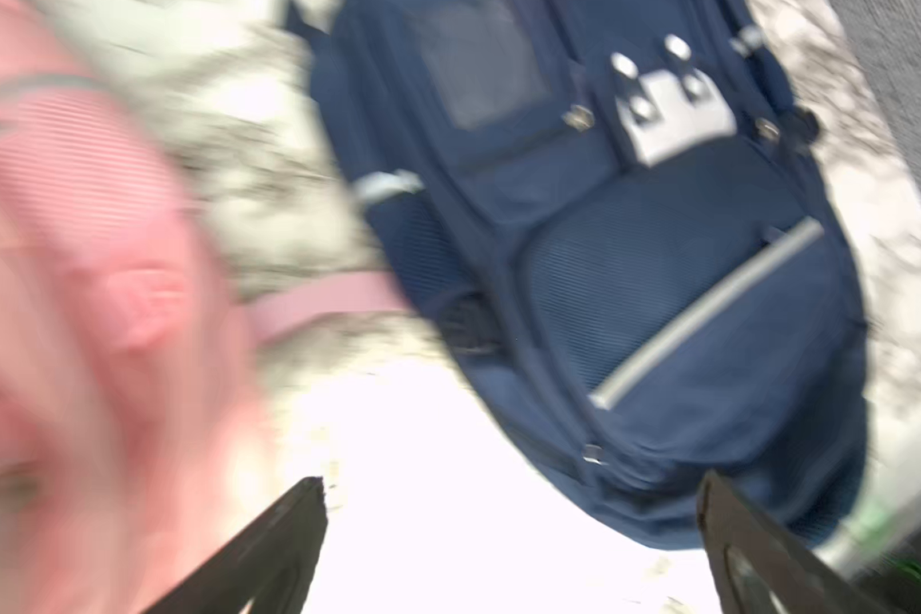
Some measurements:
> Which side of the zipper track at (x=622, y=381) do I put my fingers on to slide it farther from the gripper, left or right, in the camera view?
Left
> If someone wants the gripper to touch the zipper track at (x=622, y=381), which way, right or left, should they move it in the camera's view?
Right
